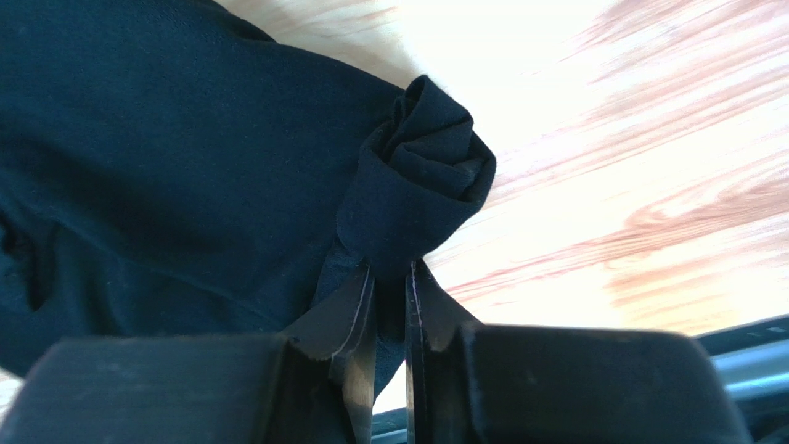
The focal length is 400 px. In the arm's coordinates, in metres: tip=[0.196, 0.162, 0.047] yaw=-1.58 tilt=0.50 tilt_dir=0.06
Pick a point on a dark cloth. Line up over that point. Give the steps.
Dark cloth: pixel (223, 167)
Spot straight below the gripper: (391, 230)
Gap right in the image ≈ -0.071 m
Gap up in the image ≈ 0.031 m
Image right, in the arm's axes = (cos(yaw), sin(yaw)) = (cos(-1.58), sin(-1.58)) = (-0.009, -1.000)
Image up, in the arm's axes = (-sin(yaw), cos(yaw)) = (1.000, -0.009)
Move = gap right * image right + gap up * image up = -0.071 * (-0.009, -1.000) + 0.031 * (1.000, -0.009) = (0.032, 0.071) m
Target = tip + move = (0.196, 0.162) + (0.032, 0.071) = (0.228, 0.233) m
Distance to move = sqrt(0.032^2 + 0.071^2) = 0.078 m
Lined up before moving (within 0.02 m)? 0.078 >= 0.02, so no
